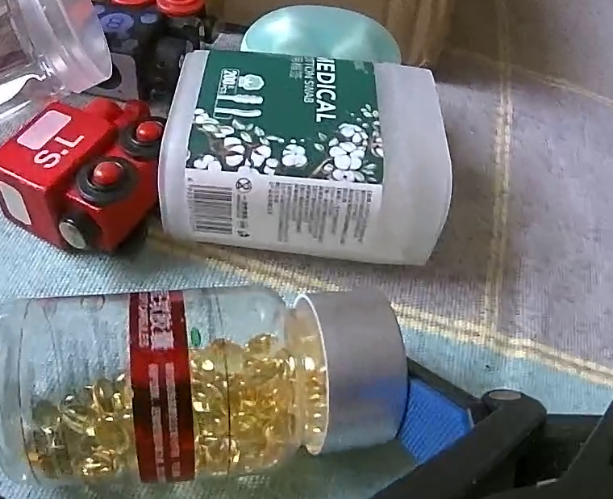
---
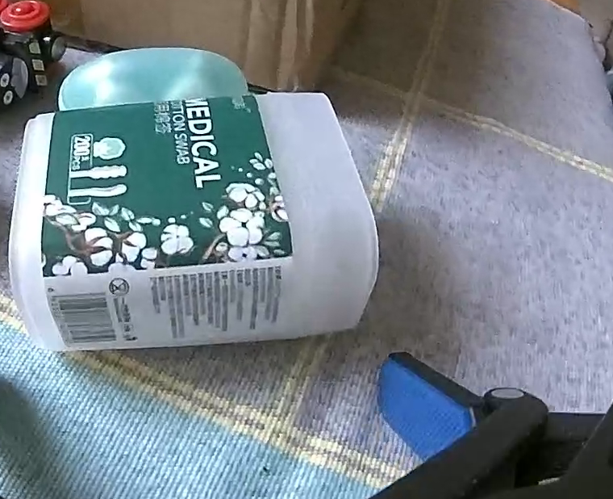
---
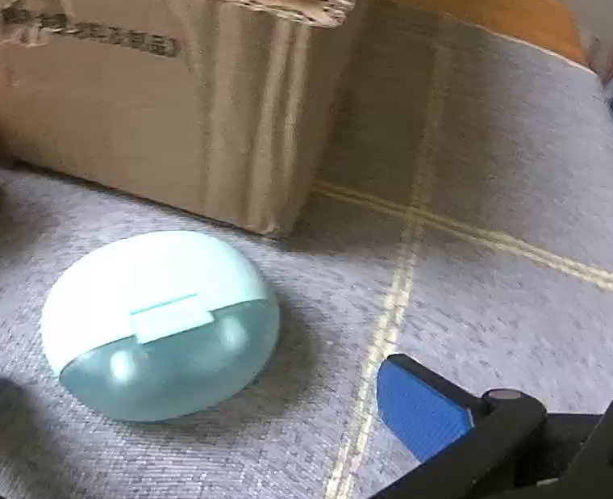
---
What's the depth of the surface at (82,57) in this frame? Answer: Approximately 0.143 meters.
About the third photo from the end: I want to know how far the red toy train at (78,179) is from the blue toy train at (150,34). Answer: I get 0.077 meters.
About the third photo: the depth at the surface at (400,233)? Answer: 0.196 meters from the camera.
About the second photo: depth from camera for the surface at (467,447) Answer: About 0.079 meters.
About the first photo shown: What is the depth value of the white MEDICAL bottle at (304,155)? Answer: I'd estimate 0.162 meters.
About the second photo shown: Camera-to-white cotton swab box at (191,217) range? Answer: The depth is 0.128 meters.
